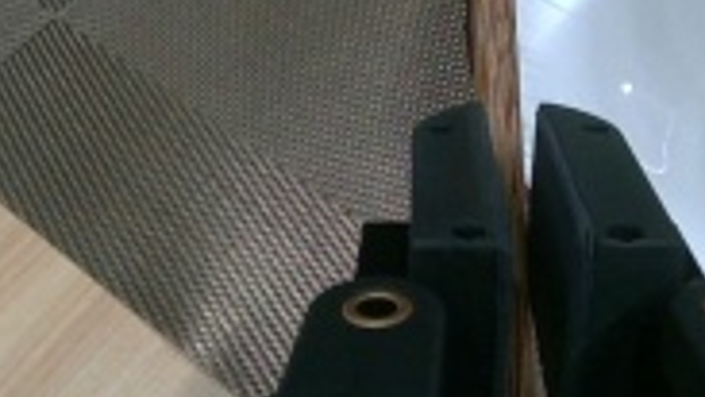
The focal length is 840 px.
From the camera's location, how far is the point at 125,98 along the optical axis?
23.5 cm

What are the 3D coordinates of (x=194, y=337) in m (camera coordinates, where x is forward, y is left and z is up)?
(0.200, 0.036, -0.032)

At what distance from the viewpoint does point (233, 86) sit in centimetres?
23.2

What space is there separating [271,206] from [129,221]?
36mm

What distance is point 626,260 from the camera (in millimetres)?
76

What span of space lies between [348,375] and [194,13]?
0.649ft

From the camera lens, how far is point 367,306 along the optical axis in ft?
0.244

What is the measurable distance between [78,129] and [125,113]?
0.042 feet

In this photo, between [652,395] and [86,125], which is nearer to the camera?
[652,395]

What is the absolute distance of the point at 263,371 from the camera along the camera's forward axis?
0.194 meters

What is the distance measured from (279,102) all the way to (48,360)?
0.085 meters

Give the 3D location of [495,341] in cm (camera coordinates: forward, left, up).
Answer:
(7.8, -1.3, -1.3)

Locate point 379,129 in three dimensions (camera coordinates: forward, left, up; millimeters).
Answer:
(220, -8, 18)

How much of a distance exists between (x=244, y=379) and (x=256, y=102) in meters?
0.075

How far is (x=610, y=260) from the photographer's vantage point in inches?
3.01

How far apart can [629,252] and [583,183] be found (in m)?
0.013

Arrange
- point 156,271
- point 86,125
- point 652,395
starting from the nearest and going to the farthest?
point 652,395, point 156,271, point 86,125

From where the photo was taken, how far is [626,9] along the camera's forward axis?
0.717 ft

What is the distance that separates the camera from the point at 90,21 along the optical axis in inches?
9.81

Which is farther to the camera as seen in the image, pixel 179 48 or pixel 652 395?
pixel 179 48

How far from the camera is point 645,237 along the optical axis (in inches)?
3.04

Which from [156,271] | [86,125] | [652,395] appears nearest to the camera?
[652,395]

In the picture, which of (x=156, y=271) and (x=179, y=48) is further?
(x=179, y=48)
